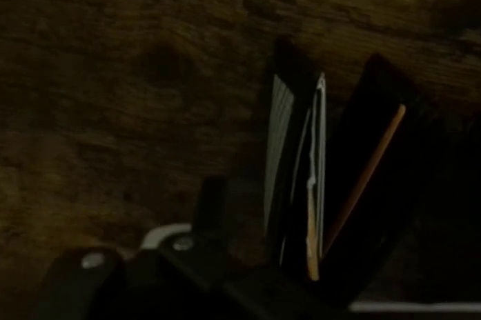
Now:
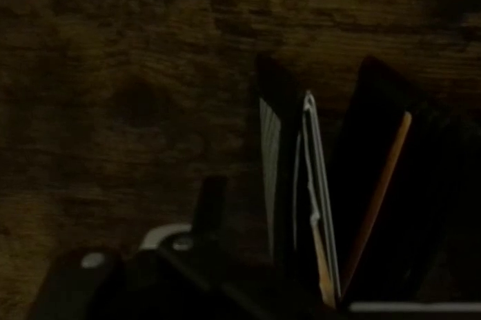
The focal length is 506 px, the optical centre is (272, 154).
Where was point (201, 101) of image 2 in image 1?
[220, 71]
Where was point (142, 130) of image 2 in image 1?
[161, 90]
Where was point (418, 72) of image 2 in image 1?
[416, 74]
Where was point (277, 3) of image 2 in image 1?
out of view
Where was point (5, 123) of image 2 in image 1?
[36, 66]
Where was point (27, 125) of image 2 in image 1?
[55, 70]
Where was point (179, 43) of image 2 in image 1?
[208, 16]
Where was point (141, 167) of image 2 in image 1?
[155, 124]
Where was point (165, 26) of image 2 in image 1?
out of view
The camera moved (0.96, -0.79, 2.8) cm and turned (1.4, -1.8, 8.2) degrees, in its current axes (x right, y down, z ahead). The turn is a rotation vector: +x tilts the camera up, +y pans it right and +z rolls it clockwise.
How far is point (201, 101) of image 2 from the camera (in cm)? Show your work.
In image 1: (220, 71)
Lens distortion: small
Corrected for the turn = (220, 71) rotated by (-1.4, 1.8, -8.2) degrees = (226, 91)
Parallax in x = 226 − 201 = 25 px
Pixels from centre = 226 − 272 = -46 px
Depth = (focal length × move right − pixels from centre × move ahead) / parallax = (506 × 0.96 − (-46) × 2.8) / 25 = (485.76 − (-128.8)) / 25 = 614.56 / 25 = 24.6 cm
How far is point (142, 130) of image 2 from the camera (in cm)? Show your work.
In image 1: (161, 90)
Lens distortion: small
Corrected for the turn = (161, 90) rotated by (-1.4, 1.8, -8.2) degrees = (171, 118)
Parallax in x = 171 − 142 = 29 px
Pixels from centre = 171 − 272 = -101 px
Depth = (focal length × move right − pixels from centre × move ahead) / parallax = (506 × 0.96 − (-101) × 2.8) / 29 = (485.76 − (-282.8)) / 29 = 768.56 / 29 = 26.5 cm
